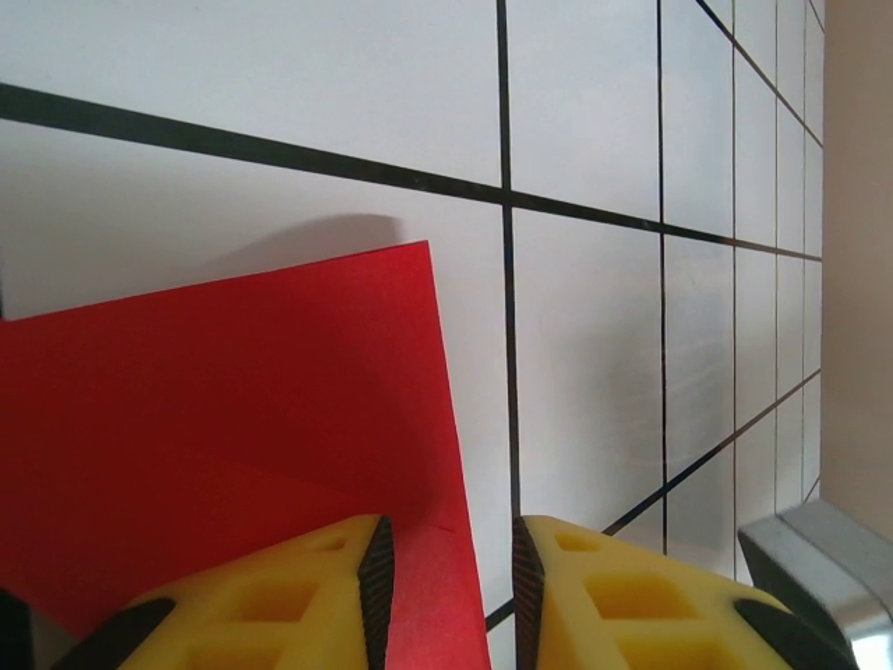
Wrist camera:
For a straight-on approach to the red paper @ 193,426, shift the end effector 34 millimeters left and 30 millimeters up.
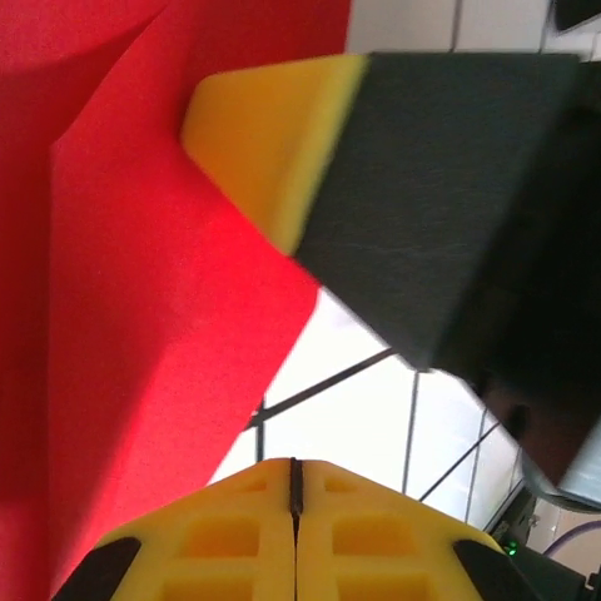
For a straight-on approach to the red sheet @ 139,318, shift the end effector 35 millimeters left and 21 millimeters up.
